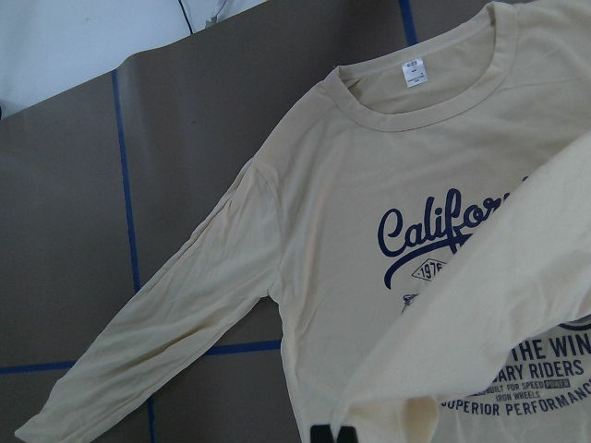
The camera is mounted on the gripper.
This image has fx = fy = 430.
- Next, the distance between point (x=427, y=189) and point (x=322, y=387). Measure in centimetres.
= 23.0
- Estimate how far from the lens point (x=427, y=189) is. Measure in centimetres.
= 42.1
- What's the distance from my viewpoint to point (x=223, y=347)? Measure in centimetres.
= 50.1
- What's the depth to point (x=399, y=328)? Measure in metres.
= 0.205
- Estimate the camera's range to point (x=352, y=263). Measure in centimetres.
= 44.5
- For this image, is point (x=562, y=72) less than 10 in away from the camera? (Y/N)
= N
